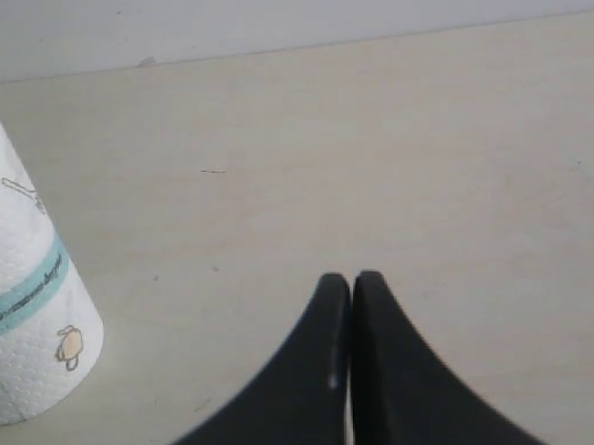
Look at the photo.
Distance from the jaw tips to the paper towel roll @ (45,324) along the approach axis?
Approximately 0.148 meters.
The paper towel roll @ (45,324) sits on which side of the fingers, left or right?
Pretty sure it's left.
